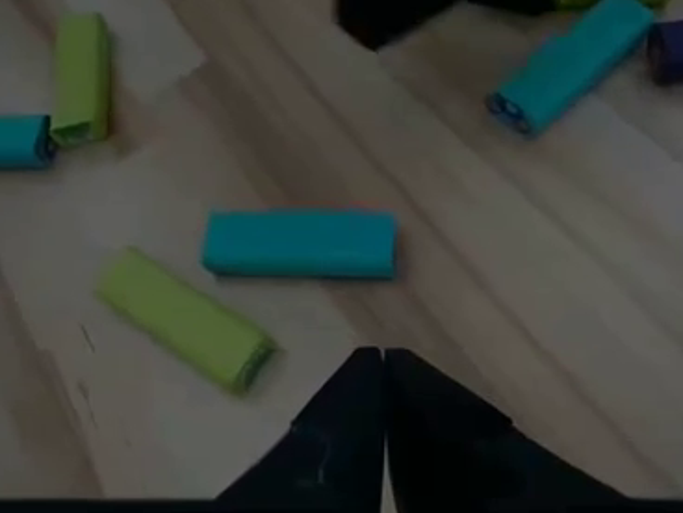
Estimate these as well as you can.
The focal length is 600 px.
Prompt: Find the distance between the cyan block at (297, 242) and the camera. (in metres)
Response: 0.234 m

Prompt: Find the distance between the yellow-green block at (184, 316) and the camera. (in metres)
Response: 0.230 m

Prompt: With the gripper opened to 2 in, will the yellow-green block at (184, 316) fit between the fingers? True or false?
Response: true

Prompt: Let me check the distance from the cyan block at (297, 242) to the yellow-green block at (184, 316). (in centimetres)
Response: 5.2 cm

